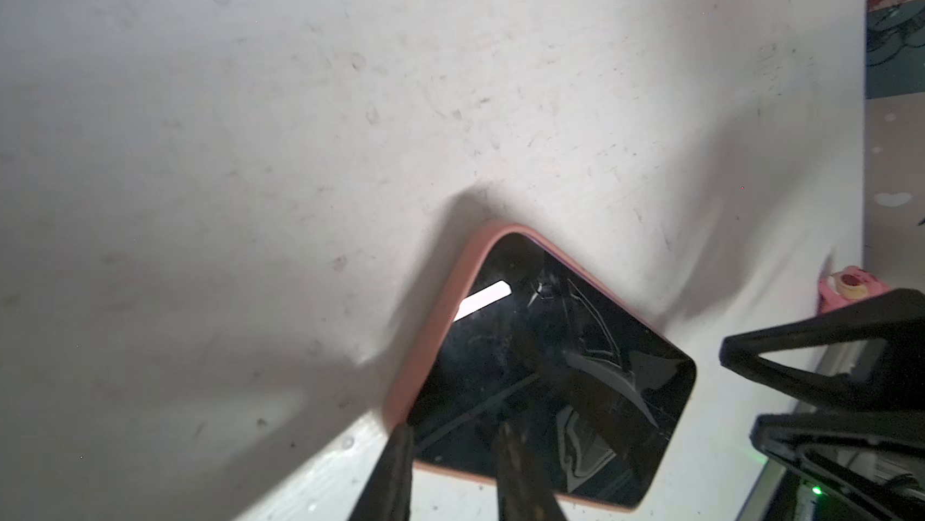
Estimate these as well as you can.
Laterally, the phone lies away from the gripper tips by 3 cm to the right.
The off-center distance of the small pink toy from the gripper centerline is 35 cm to the right.
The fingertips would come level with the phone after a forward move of 3 cm.
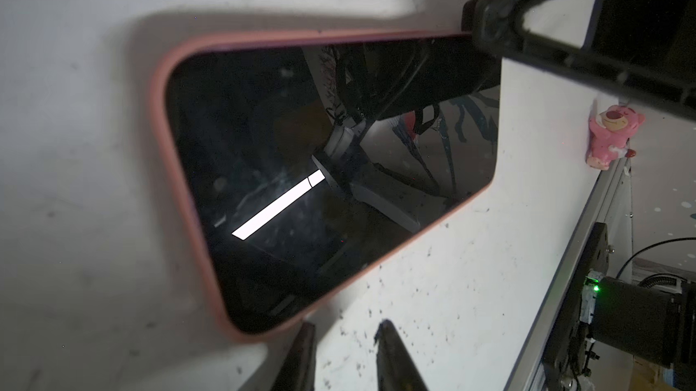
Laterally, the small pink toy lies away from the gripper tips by 29 cm to the right.
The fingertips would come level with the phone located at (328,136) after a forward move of 2 cm.
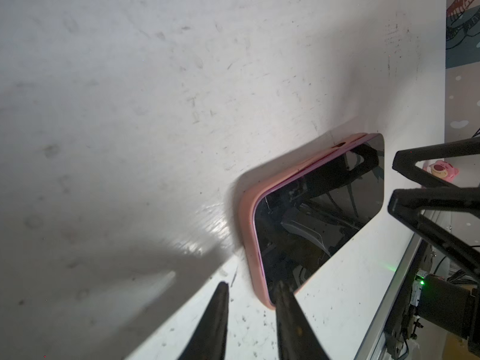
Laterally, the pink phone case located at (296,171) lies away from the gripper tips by 3 cm to the right.
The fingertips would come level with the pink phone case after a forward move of 5 cm.
